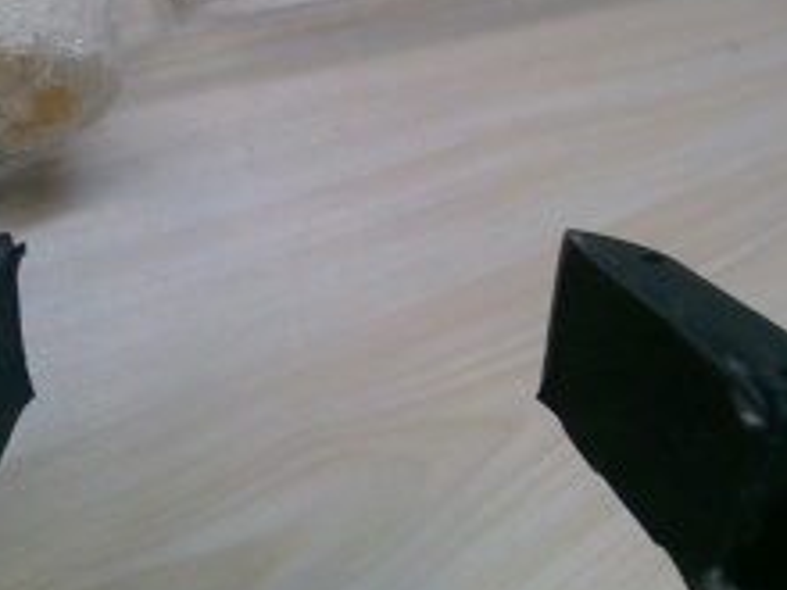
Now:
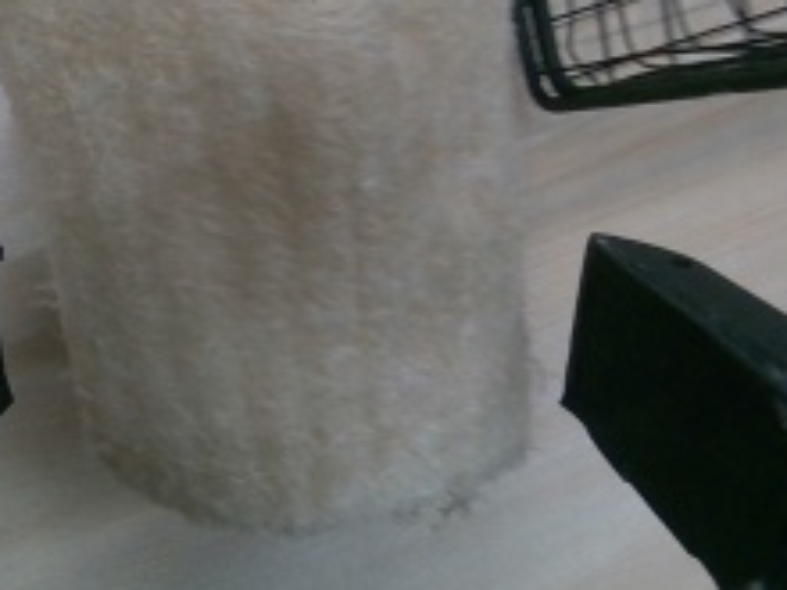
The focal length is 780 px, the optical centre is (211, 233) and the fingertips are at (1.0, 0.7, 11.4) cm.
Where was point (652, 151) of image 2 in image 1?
[284, 44]
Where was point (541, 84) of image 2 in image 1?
out of view
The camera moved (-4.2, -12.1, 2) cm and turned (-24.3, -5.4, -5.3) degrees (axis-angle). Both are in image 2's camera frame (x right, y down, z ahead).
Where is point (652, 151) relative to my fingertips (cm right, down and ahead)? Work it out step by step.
Match in image 1: (284, 44)
Lens distortion: small
Without the rotation = (284, 44) rotated by (24.3, 5.4, 5.3) degrees = (426, -367)
Disparity in y = -367 - 151 = -518 px
Pixels from centre = -367 - 233 = -600 px
Depth = (focal length * move down - pixels from centre * move ahead) / disparity = (780 * (-12.1) - (-600) * 2) / (-518) = (-9438 - (-1200)) / (-518) = -8238 / (-518) = 15.9 cm
Right of the camera = (x - centre x) * depth / focal length = (652 - 211) * 15.9 / 780 = 9.0 cm
Down from the camera = (y - centre y) * depth / focal length = (151 - 233) * 15.9 / 780 = -1.7 cm
Offset = (right, down, depth) - fingertips = (9.0, -1.7, 15.9) - (1.0, 0.7, 11.4) = (8.0, -2.4, 4.5) cm
Would the fingertips close on that exact spot? no
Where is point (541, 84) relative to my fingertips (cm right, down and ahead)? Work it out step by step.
Match in image 1: out of view, so can't triangulate
Estimated depth ≈ 14.2 cm
Right of the camera = (x - centre x) * depth / focal length = (541 - 211) * 14.2 / 780 = 6.0 cm
Down from the camera = (y - centre y) * depth / focal length = (84 - 233) * 14.2 / 780 = -2.7 cm
Offset = (right, down, depth) - fingertips = (6.0, -2.7, 14.2) - (1.0, 0.7, 11.4) = (5.0, -3.4, 2.8) cm
Would the fingertips close on that exact spot? no
